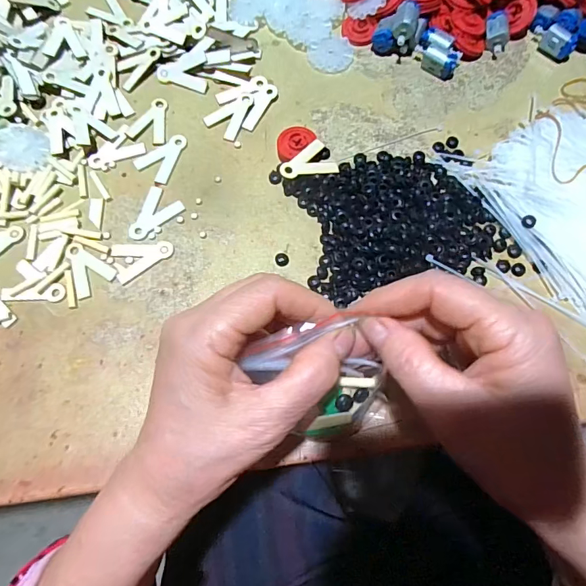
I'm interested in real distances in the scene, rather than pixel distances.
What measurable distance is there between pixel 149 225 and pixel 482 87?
30.2 cm

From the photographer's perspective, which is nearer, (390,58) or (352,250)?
(352,250)

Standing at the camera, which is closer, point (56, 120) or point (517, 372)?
point (517, 372)

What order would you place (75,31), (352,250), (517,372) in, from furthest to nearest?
(75,31) → (352,250) → (517,372)

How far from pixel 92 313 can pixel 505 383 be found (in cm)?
27.0

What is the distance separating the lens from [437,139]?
344 millimetres

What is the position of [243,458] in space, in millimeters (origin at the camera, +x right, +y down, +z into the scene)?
(-22, 73, 185)

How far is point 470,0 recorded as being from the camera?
1.204ft

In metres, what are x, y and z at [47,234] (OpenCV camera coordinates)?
(-0.187, -0.044, 0.323)

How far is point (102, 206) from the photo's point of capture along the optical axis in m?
0.333

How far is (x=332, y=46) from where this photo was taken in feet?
1.217

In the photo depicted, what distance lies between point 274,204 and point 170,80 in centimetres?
15.1

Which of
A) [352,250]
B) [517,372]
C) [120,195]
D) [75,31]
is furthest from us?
[75,31]

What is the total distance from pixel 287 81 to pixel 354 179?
118mm

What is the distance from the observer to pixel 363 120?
1.159 ft

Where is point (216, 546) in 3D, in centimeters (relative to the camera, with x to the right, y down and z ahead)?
(-6.2, 20.5, 34.0)

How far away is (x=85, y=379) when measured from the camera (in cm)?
29.1

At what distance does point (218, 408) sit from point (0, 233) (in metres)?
0.254

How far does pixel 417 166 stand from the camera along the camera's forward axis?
0.331m

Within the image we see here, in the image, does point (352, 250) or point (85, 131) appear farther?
point (85, 131)

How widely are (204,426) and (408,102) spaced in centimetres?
31.2

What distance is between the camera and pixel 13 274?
12.38 inches

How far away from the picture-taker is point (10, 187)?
0.331 m
